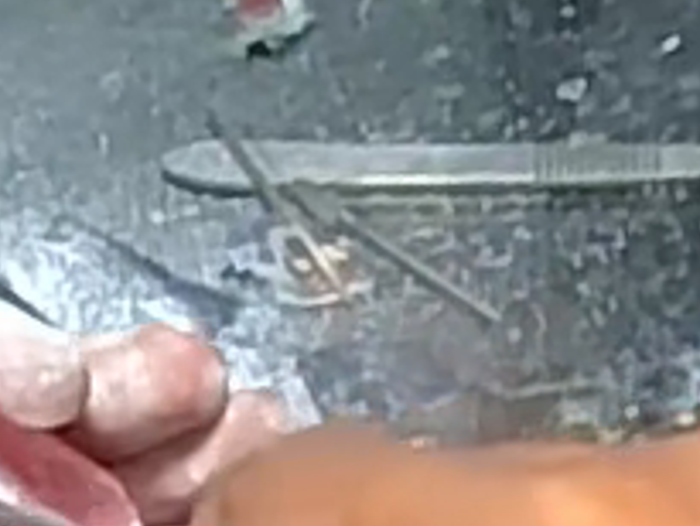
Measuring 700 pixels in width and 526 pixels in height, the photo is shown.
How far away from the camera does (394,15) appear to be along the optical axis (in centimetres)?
39.8

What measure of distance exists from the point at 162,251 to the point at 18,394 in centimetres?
10.7

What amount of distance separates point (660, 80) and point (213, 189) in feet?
0.30

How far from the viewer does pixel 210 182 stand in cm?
36.0

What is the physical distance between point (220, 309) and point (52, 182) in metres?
0.05

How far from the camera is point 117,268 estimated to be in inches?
13.59

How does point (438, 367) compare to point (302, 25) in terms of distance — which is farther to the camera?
point (302, 25)

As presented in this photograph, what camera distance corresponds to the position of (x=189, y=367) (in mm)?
250

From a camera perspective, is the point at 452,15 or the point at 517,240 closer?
the point at 517,240

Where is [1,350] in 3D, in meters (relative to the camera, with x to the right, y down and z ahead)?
(-0.044, 0.011, 0.243)

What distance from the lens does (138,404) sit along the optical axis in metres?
0.25

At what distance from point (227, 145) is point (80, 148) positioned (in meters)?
0.03

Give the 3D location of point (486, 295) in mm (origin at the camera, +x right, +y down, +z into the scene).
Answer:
(24, 6, 335)

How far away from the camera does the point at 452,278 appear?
1.109 ft

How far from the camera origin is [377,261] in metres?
0.34

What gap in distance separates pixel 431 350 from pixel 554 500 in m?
0.14

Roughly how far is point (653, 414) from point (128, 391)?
0.326 feet

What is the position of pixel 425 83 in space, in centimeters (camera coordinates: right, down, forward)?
(1.5, -3.6, 38.0)

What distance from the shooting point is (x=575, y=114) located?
37.0cm

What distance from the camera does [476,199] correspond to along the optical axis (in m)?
0.35
